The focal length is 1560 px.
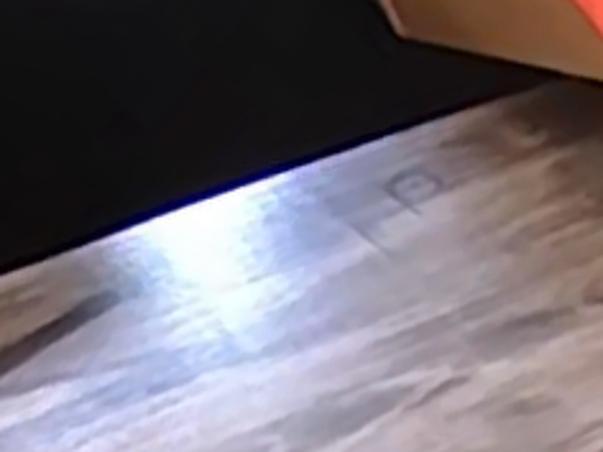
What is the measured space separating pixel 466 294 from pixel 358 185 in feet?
0.413

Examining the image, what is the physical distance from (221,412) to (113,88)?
0.594 metres

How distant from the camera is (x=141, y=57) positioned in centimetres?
125.2

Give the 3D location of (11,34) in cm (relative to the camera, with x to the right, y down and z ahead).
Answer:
(-22.3, -14.9, 124.2)

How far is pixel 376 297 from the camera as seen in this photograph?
77.4 cm

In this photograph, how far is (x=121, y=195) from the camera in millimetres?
1307

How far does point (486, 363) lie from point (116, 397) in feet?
0.562

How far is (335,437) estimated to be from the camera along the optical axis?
0.691 metres

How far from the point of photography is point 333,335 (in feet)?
2.474

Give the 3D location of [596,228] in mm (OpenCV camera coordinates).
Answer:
(154, 1, 804)

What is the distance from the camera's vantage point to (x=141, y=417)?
0.717m

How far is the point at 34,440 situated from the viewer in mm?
716

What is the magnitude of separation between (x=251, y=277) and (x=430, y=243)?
0.307 ft

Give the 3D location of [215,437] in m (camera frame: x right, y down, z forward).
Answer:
(-0.037, 0.094, 0.701)

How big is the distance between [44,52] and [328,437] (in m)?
0.642

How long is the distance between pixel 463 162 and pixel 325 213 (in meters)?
0.086

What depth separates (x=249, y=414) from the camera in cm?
71.3

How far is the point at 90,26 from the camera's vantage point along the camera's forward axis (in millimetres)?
1240
